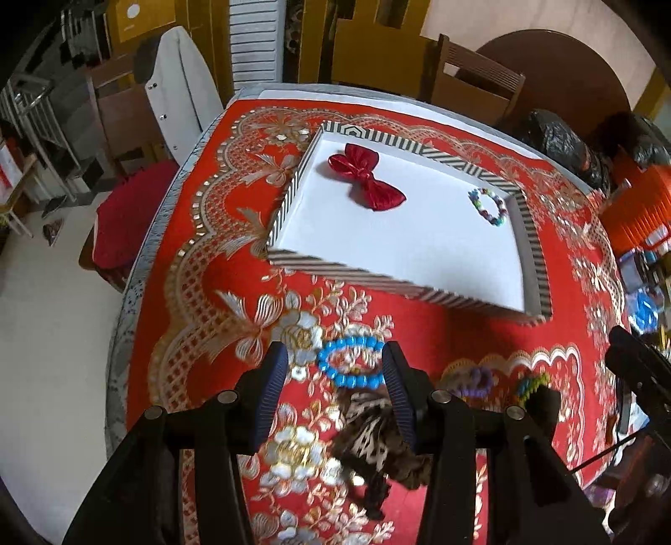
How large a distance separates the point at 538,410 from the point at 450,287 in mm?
182

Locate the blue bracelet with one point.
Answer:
(352, 362)

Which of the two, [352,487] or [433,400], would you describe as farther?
[352,487]

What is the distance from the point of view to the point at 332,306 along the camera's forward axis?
24.0 centimetres

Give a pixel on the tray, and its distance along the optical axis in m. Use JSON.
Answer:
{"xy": [532, 234], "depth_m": 0.288}

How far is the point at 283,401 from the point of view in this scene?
0.649 feet

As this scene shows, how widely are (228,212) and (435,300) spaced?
0.803 ft

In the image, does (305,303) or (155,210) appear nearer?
(305,303)

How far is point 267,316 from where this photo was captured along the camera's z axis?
0.745ft

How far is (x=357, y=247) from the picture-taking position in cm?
26.8

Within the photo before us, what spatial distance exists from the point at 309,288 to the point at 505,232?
0.964ft

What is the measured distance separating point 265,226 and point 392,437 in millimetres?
239

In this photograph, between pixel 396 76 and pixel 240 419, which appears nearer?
pixel 240 419

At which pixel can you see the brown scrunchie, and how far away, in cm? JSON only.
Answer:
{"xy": [377, 440], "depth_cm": 18.4}

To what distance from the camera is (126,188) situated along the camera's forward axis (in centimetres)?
66.6

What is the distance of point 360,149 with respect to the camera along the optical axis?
1.013 feet

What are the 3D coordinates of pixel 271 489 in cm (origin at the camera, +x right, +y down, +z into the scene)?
(-5.5, 17.7, 16.1)

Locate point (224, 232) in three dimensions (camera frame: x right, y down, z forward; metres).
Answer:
(-0.122, -0.054, 0.259)

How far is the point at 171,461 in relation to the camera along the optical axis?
5.0 centimetres

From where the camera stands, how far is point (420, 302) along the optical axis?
25.3 cm
